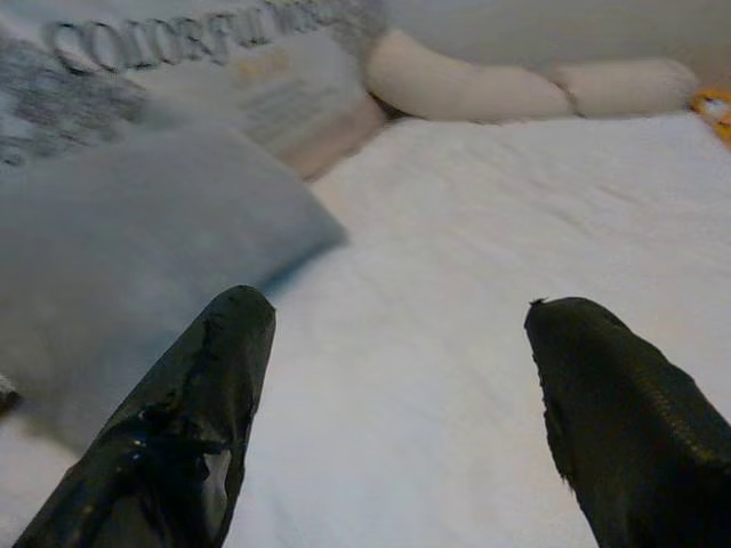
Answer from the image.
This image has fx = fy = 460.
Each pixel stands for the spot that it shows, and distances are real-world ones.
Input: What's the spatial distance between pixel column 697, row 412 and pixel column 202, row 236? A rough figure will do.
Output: Roughly 18 in
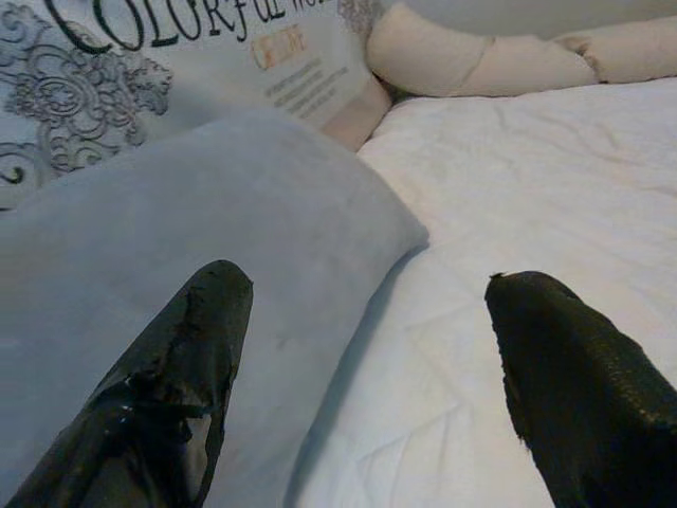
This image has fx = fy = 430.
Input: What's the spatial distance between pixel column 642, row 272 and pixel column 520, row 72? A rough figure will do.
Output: Roughly 26 in
